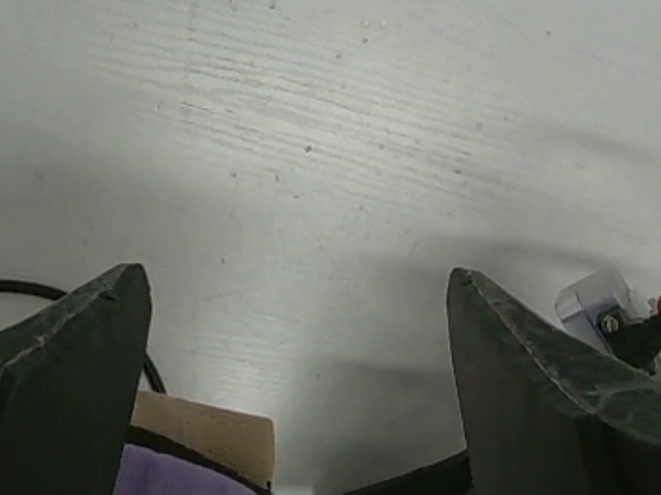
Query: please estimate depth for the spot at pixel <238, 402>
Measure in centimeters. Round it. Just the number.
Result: 33
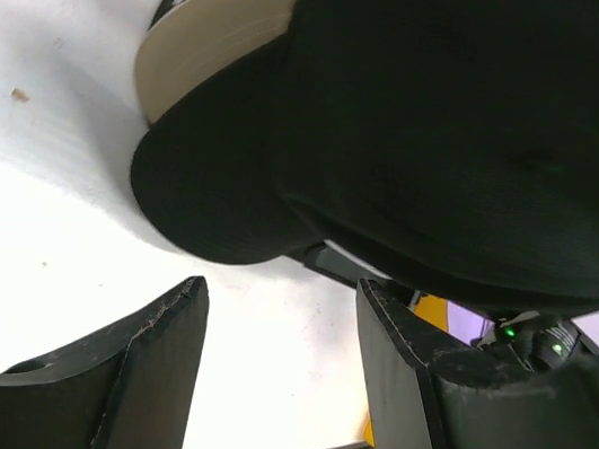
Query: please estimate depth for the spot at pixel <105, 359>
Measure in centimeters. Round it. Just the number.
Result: 8
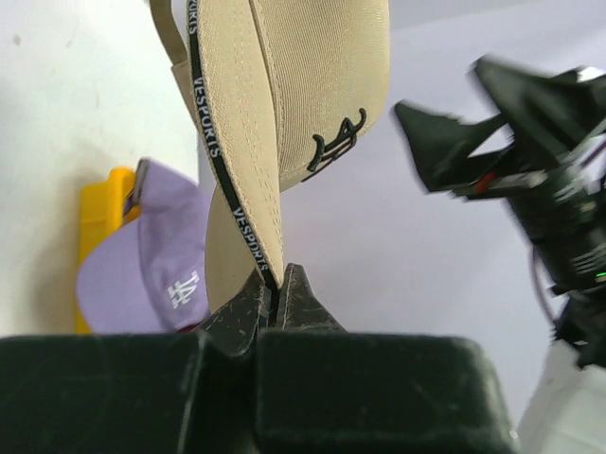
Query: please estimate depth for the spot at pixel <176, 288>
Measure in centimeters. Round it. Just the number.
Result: 42
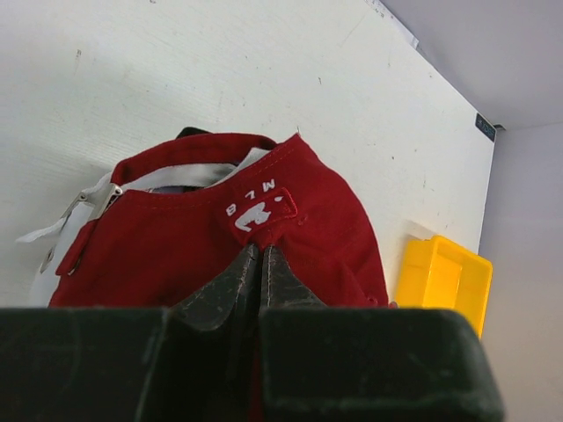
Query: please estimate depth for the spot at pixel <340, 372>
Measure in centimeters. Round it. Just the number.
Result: 3
